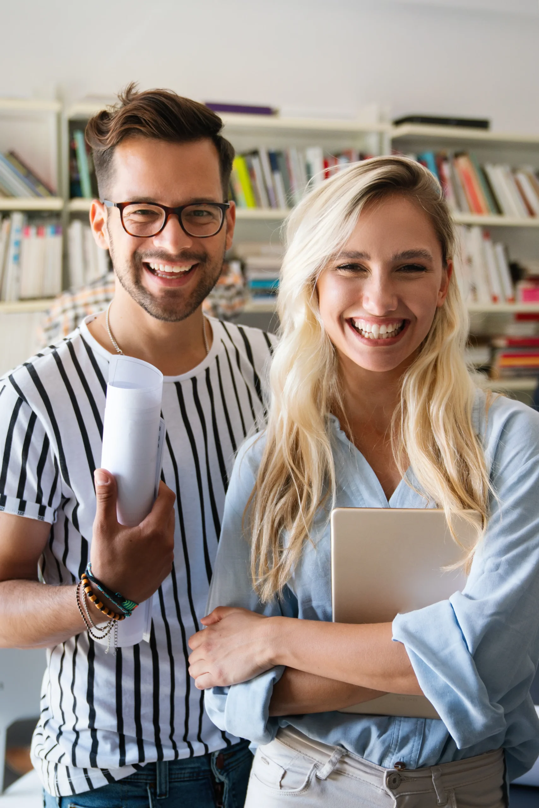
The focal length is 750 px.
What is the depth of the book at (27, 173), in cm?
373.4
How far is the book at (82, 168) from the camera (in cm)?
376.4
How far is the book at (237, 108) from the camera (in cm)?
390.0
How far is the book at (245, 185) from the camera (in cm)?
401.6
